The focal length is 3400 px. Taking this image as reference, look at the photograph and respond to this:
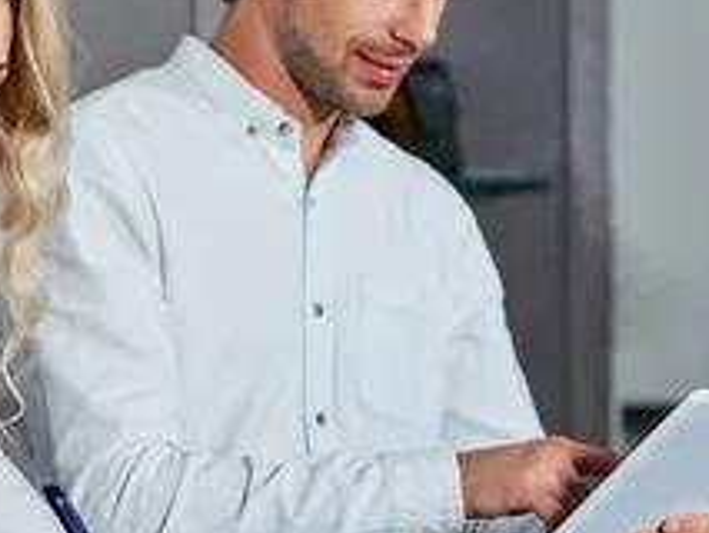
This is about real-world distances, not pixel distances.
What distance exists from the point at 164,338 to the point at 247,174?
28 cm

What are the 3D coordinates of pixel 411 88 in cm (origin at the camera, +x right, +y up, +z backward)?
(8, 27, -507)

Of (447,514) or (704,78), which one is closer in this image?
(447,514)

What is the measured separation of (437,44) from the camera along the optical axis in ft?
17.3

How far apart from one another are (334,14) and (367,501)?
0.59m

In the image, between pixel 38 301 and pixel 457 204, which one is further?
pixel 457 204

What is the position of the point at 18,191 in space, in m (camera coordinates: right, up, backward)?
(-0.30, 0.07, -3.01)

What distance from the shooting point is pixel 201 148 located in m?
3.59

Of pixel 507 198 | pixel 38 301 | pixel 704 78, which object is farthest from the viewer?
pixel 704 78

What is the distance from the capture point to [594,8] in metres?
5.29

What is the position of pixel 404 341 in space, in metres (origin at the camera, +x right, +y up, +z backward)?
(0.05, -0.08, -3.71)

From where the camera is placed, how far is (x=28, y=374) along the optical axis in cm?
344

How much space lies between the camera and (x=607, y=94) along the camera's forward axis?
5.31 meters

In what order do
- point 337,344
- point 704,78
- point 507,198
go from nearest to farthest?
point 337,344
point 507,198
point 704,78

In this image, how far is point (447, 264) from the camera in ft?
12.4

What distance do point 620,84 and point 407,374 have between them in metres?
3.46

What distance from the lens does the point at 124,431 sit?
10.9ft

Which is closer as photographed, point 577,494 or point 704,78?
point 577,494

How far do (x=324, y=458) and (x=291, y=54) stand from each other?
1.75ft

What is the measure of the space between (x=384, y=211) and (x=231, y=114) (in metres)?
0.22

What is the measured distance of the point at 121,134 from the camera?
354 cm

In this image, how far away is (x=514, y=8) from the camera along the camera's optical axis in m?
5.25

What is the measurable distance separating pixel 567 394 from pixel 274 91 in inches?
65.8
